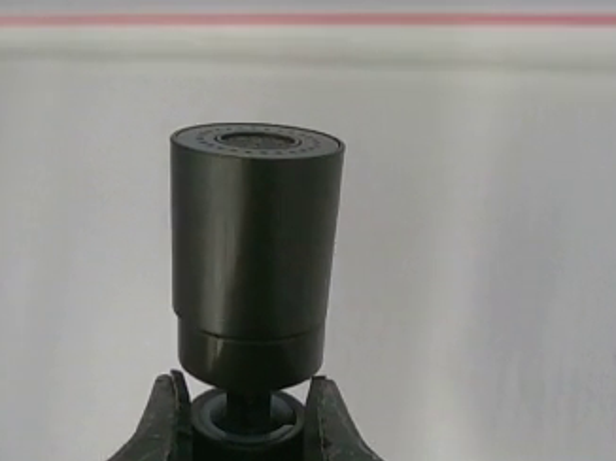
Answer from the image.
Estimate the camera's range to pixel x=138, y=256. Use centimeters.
About 37 centimeters.
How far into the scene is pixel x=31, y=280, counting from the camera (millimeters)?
About 398 millimeters.
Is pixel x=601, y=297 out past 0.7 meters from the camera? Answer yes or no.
No.
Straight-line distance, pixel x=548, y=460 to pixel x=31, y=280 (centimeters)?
About 28 centimeters.
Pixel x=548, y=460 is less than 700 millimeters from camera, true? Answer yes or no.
Yes.
